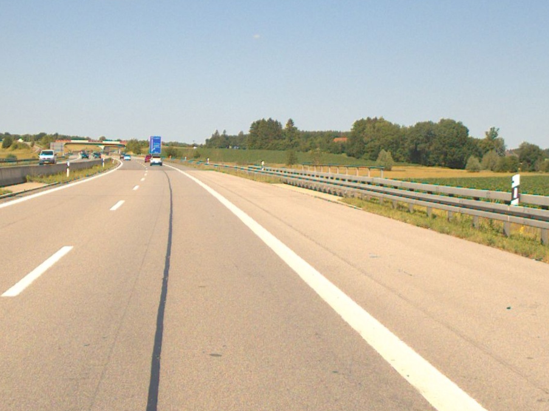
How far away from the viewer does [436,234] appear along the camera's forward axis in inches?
794

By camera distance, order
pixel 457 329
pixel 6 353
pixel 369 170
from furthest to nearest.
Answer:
pixel 369 170 > pixel 457 329 > pixel 6 353

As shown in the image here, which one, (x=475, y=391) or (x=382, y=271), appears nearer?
(x=475, y=391)

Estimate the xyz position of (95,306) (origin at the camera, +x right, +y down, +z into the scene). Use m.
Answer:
(-1.84, 0.99, 10.04)

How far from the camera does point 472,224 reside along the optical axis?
2269cm

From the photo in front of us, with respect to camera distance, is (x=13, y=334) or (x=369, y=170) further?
(x=369, y=170)

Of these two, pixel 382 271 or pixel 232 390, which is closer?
pixel 232 390

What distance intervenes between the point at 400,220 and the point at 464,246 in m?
6.82

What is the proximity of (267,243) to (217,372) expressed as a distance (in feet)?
34.5

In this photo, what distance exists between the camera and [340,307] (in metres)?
10.5

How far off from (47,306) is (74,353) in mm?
2396

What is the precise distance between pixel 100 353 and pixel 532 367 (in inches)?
130

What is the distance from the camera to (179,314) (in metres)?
9.69

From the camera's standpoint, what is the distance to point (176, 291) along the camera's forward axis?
1123 centimetres

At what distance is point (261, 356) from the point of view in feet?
25.3

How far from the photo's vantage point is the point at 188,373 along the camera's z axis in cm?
698

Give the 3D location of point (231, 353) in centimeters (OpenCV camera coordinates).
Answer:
(-34, 111, 779)

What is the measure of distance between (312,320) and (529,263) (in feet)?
21.3

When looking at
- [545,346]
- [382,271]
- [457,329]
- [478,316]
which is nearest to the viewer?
[545,346]

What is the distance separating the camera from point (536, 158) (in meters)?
18.7

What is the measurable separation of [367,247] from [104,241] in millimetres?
4783

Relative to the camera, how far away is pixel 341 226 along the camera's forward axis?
72.7 ft

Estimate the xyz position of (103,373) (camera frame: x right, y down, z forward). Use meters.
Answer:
(-1.22, 1.15, 7.02)
